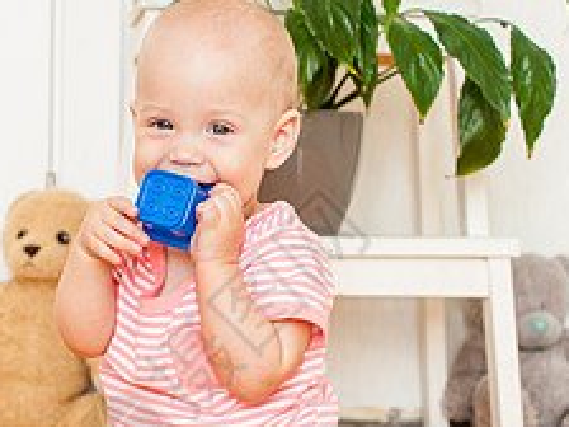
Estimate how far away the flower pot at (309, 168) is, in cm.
143.6
